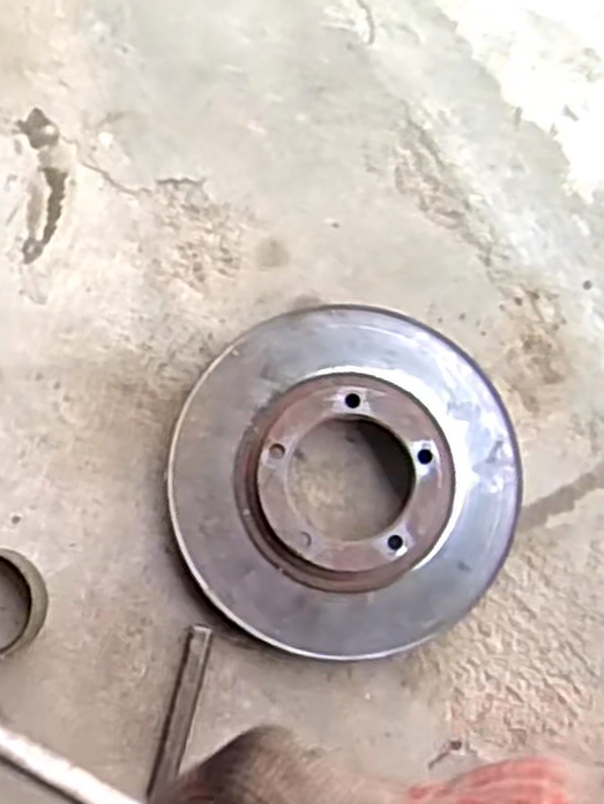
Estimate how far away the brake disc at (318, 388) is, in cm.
65.0
